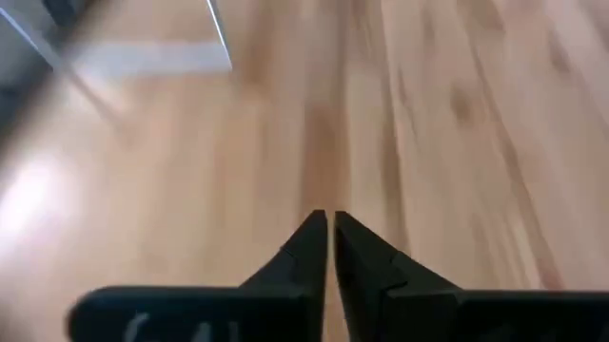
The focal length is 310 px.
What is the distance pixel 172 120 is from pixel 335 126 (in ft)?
0.57

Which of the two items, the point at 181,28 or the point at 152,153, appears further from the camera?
the point at 181,28

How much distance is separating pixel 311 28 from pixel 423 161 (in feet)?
0.76

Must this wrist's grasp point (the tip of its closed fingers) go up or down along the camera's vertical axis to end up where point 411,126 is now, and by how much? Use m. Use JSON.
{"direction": "up", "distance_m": 0.064}

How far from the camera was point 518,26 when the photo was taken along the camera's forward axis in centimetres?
35.0

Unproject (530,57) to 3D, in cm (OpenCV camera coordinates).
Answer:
(23.7, -12.3, 32.3)

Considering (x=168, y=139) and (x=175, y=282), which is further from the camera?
(x=168, y=139)

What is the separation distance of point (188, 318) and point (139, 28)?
50.2 cm

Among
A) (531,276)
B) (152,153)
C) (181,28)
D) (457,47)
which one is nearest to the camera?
(531,276)

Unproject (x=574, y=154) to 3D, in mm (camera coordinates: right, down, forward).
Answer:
(228, -16, 260)

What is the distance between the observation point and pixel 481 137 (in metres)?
0.28

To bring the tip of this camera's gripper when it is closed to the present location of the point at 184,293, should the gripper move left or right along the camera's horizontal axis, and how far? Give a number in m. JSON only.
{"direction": "left", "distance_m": 0.024}

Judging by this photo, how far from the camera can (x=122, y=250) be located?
258 millimetres

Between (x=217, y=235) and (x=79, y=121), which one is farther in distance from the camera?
(x=79, y=121)

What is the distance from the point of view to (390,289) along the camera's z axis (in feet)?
0.19

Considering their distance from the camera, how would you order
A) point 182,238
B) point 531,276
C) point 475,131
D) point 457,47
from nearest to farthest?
point 531,276 < point 182,238 < point 475,131 < point 457,47

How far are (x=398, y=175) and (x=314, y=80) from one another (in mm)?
145

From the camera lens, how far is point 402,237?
0.786 ft

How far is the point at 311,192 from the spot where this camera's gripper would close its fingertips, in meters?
0.16

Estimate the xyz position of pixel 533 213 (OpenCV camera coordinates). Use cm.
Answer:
(17.7, 3.1, 23.8)

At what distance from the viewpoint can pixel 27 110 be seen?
1.169ft

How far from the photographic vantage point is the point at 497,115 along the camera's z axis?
0.29m

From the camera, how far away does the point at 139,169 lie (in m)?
0.30

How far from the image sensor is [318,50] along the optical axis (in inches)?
14.34

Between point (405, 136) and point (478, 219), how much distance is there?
95mm

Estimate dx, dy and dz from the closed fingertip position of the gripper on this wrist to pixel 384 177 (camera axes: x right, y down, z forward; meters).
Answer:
(0.058, -0.016, 0.158)

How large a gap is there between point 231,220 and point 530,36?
375 mm
